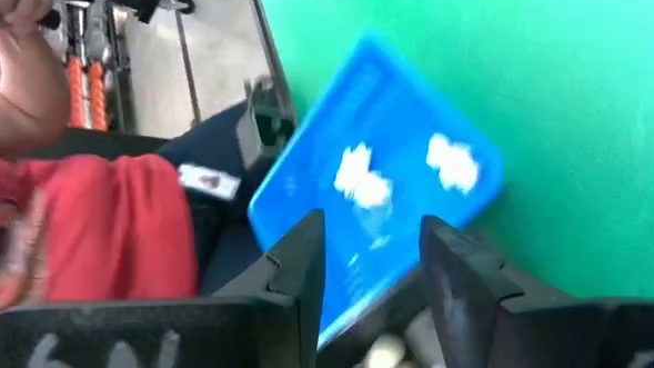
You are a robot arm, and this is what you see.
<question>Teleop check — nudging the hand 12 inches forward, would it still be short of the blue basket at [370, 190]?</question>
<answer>No.</answer>
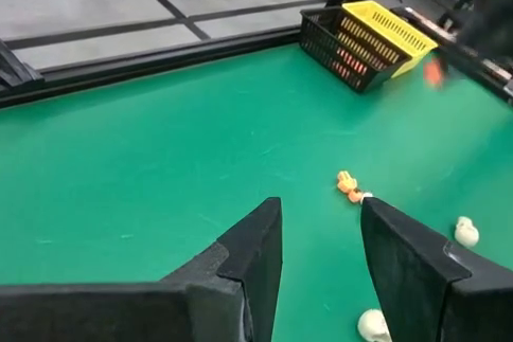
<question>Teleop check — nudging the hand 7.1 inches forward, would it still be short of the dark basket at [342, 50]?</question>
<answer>Yes.</answer>
